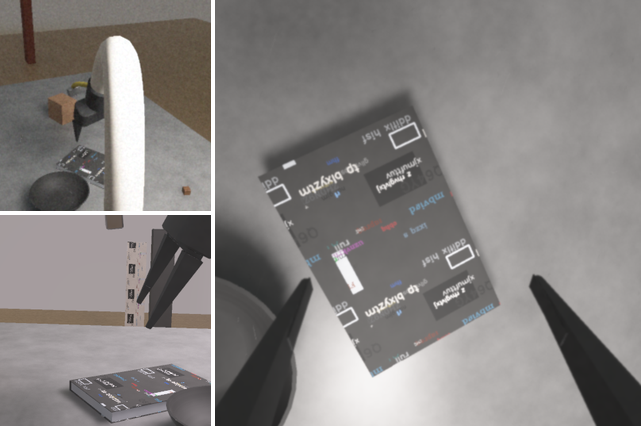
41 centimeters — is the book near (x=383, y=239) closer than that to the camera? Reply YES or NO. YES
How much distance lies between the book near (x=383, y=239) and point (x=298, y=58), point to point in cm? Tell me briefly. Just about 15.3 centimeters.
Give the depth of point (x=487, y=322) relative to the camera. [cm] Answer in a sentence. The camera is 27.2 centimeters from point (x=487, y=322).
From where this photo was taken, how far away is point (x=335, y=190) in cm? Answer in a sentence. I'd say 20.8 centimeters.
